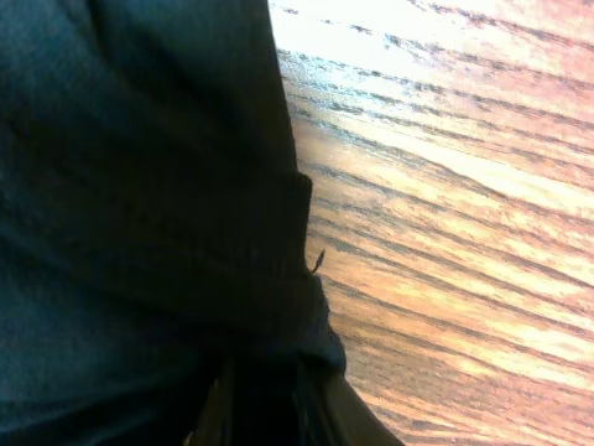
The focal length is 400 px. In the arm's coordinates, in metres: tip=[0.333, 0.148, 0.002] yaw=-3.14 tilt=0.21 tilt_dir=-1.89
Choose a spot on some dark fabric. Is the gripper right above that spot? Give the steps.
Dark fabric: pixel (92, 191)
Where the gripper would land: (262, 368)
Gap right in the image ≈ -0.039 m
Gap up in the image ≈ 0.041 m
Image right, in the arm's axes = (cos(yaw), sin(yaw)) = (cos(-3.14), sin(-3.14)) = (-1.000, -0.002)
Image up, in the arm's axes = (-sin(yaw), cos(yaw)) = (0.002, -1.000)
Move = gap right × image right + gap up × image up = -0.039 × (-1.000, -0.002) + 0.041 × (0.002, -1.000) = (0.039, -0.041) m
Goal = tip + move = (0.333, 0.148) + (0.039, -0.041) = (0.372, 0.107) m
Distance to move = √(0.039² + (-0.041)²) = 0.057 m
Lined up (within 0.02 m)? 0.057 ≥ 0.02, so no
